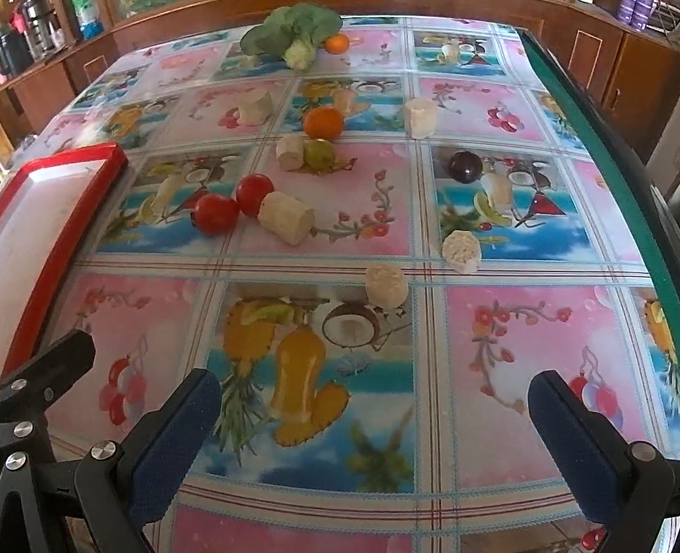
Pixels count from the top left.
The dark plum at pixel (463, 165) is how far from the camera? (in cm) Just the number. 26.6
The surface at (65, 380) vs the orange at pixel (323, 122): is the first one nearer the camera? Yes.
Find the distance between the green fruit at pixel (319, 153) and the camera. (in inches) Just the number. 11.1
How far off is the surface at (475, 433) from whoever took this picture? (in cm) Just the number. 17.0
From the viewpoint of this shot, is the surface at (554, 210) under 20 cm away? No.
